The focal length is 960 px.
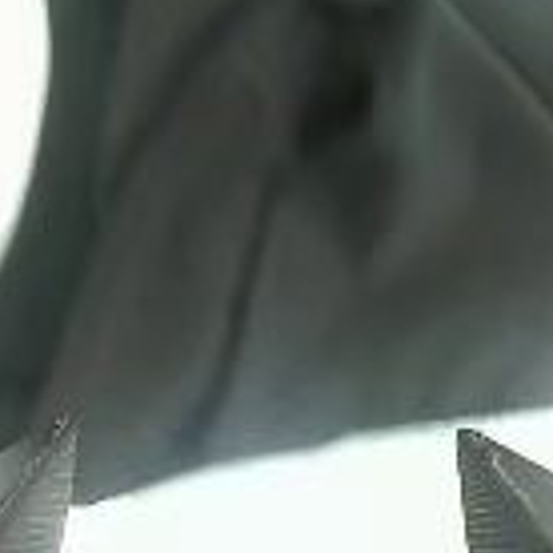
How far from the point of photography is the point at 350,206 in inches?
12.56

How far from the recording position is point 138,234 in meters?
0.28

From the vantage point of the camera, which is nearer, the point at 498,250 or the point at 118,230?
the point at 118,230

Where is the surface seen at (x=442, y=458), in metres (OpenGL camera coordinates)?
(0.072, -0.079, -0.415)

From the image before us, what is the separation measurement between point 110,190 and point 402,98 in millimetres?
102

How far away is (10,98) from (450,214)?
0.558ft

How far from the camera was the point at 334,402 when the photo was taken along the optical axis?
358mm

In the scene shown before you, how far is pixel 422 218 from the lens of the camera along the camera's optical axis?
1.113 feet

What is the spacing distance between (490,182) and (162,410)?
0.15 m

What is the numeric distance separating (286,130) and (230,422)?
104 mm

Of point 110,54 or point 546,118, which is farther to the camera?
point 546,118

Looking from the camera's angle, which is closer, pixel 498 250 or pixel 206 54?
pixel 206 54

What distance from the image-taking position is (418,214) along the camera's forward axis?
0.34 metres

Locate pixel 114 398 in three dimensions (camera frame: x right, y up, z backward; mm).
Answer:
(-50, -38, -294)

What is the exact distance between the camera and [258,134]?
0.29 m

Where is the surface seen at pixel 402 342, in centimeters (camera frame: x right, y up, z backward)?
(4.8, -2.5, -36.6)

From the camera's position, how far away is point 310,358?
340 mm

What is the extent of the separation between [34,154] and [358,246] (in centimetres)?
12.2

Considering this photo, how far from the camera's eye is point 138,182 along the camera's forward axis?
270mm

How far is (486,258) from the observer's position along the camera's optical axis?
0.37m

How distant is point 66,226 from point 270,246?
7.2cm
